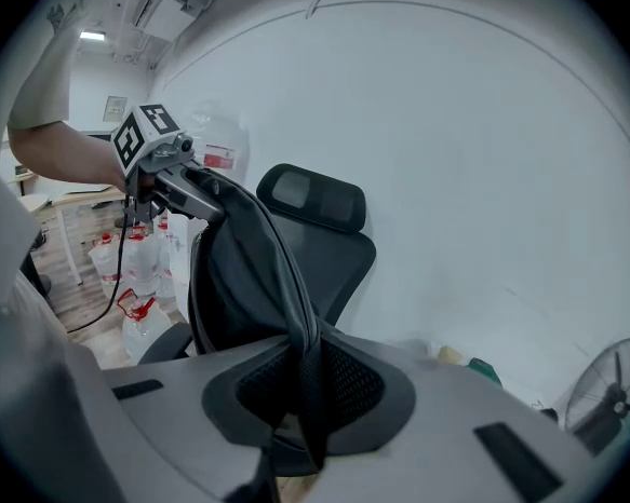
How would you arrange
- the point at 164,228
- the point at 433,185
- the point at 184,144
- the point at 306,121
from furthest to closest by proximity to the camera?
the point at 164,228, the point at 306,121, the point at 433,185, the point at 184,144

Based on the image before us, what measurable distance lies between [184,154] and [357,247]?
1.726 feet

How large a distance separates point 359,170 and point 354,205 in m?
0.149

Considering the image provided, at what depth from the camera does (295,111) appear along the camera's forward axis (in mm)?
585

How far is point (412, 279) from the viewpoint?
53.1 cm

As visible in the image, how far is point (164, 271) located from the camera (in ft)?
3.314

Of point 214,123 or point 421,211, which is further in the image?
point 214,123

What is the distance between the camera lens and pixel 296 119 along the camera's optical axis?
23.30 inches

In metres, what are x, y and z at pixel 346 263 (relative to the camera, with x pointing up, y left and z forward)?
(-0.044, -0.112, 0.578)

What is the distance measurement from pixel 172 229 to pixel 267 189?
2.113 ft

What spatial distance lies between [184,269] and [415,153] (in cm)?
112.2

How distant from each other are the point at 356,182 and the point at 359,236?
195 mm

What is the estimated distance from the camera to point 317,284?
590mm

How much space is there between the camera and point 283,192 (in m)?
0.514

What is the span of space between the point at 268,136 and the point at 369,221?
0.609 metres

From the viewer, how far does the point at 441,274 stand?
481mm

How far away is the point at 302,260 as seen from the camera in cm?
57.7

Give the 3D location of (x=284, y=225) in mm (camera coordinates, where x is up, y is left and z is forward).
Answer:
(92, 105, 557)

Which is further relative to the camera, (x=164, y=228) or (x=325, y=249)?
(x=164, y=228)

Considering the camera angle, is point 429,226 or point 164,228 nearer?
point 429,226

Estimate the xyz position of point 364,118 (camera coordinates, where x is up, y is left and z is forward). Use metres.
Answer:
(0.481, -0.180, 0.484)

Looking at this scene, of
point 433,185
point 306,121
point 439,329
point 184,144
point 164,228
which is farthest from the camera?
point 164,228

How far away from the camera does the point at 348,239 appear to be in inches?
22.04
